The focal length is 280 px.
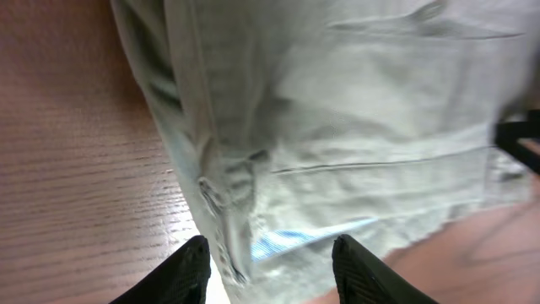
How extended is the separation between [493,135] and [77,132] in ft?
0.858

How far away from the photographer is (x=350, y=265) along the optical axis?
0.077 metres

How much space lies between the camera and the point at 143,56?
128mm

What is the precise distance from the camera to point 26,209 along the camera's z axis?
5.19 inches

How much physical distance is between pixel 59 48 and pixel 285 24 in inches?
4.11

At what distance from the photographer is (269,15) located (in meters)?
0.135

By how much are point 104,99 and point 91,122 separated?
0.013m

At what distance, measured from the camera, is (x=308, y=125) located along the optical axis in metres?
0.155

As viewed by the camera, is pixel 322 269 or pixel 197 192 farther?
pixel 322 269

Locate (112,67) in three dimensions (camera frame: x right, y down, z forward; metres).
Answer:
(-0.075, -0.040, 0.128)

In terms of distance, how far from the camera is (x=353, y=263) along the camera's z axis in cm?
7.6

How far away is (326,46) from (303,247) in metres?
0.124

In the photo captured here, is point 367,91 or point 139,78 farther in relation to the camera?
point 367,91

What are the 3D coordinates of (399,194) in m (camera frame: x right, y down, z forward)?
(0.085, 0.028, 0.183)

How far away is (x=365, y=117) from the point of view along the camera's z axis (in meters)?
0.164

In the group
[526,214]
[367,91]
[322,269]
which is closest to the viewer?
[367,91]

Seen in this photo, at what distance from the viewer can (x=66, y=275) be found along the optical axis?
0.145 meters

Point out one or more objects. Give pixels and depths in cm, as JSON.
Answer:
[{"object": "shorts", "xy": [354, 127], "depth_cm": 16.3}]
